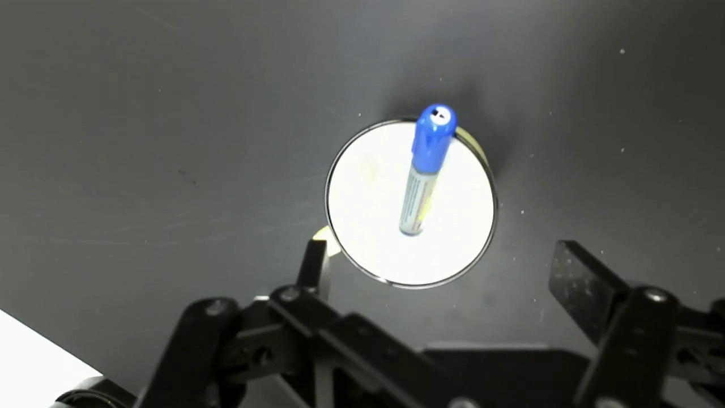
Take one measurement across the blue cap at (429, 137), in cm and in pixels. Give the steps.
Actual size ~ 1.7 cm
Endpoints: (415, 132), (448, 144)
Size in pixels = sqrt((448 - 415)**2 + (144 - 132)**2) = 35 px
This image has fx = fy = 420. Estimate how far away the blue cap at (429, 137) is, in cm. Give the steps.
Distance from the camera = focal length * actual size / size in pixels = 420 * 1.7 / 35 = 20.4 cm
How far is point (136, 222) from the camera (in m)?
0.402
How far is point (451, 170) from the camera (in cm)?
21.9
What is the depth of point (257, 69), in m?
0.325
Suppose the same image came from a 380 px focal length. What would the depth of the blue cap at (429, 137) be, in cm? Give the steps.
Distance from the camera = focal length * actual size / size in pixels = 380 * 1.7 / 35 = 18.5 cm
